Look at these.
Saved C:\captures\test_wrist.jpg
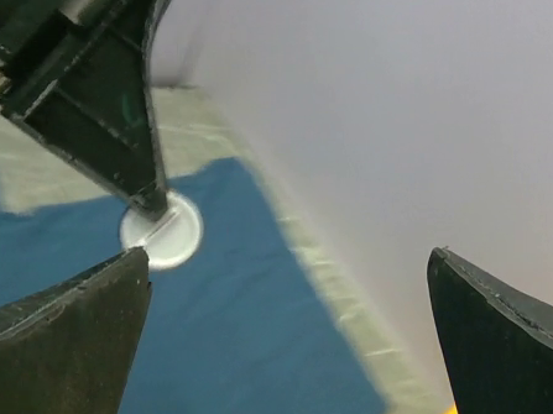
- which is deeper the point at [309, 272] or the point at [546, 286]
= point at [309, 272]
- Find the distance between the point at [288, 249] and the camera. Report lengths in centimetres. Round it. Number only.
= 80
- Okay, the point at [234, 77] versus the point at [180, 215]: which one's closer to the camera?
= point at [180, 215]
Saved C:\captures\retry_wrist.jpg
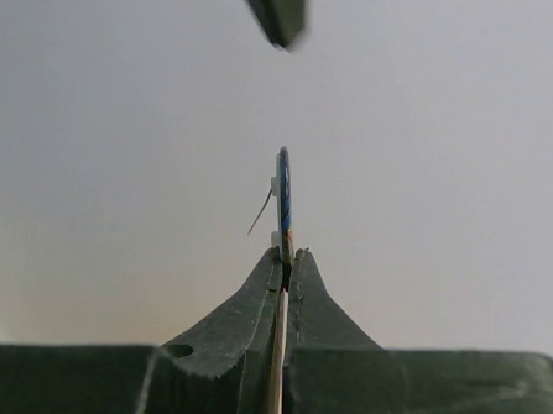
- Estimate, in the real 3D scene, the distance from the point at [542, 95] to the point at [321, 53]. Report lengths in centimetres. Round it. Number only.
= 28
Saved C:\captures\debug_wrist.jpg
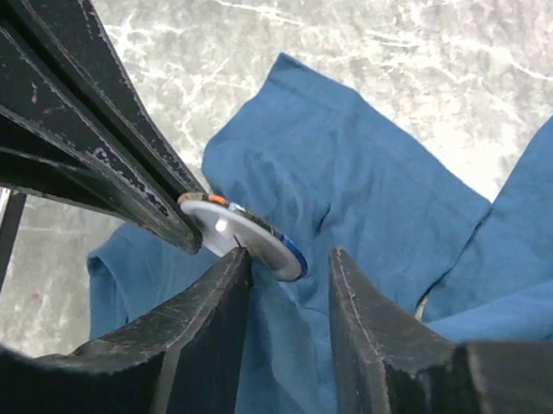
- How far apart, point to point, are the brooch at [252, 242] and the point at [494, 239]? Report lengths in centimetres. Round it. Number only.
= 18
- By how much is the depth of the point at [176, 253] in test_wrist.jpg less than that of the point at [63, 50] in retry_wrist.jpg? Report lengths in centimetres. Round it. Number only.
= 32
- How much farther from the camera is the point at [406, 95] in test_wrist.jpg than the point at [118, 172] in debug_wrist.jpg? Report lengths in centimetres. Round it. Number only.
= 56
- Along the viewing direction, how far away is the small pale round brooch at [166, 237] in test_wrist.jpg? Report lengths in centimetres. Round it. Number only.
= 26
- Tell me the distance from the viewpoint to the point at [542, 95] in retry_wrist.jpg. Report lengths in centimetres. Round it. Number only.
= 59
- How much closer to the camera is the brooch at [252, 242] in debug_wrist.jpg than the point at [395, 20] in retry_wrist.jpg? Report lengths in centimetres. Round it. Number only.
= 44
